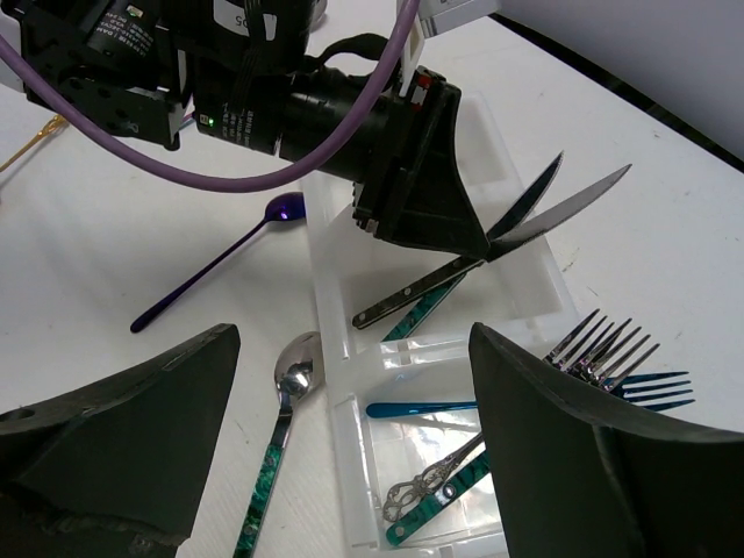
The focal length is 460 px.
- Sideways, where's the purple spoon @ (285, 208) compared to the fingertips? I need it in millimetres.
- Left by 80 millimetres.
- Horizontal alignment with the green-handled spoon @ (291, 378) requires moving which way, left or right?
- Left.
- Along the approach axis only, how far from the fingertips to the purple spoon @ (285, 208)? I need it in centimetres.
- Approx. 25.4 centimetres.
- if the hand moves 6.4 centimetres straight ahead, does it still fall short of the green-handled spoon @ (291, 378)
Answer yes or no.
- Yes.
